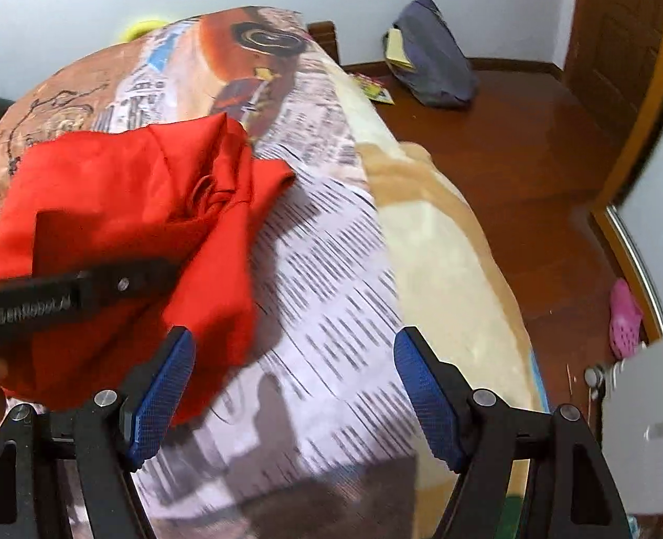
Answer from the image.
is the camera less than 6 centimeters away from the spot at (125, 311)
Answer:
no
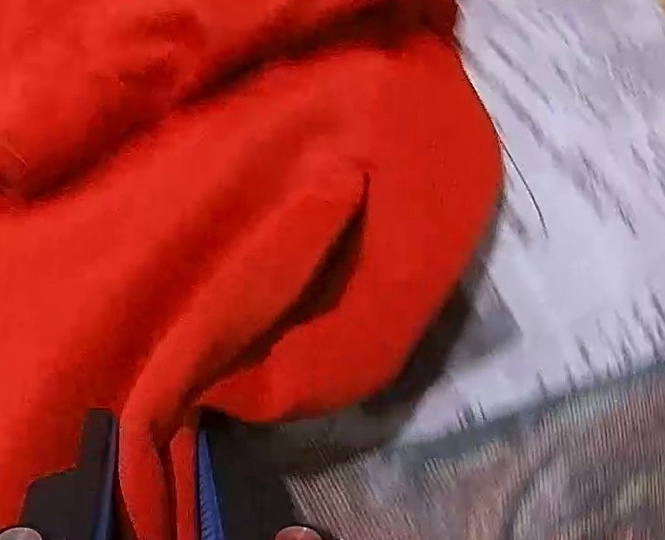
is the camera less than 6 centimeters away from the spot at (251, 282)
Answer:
no
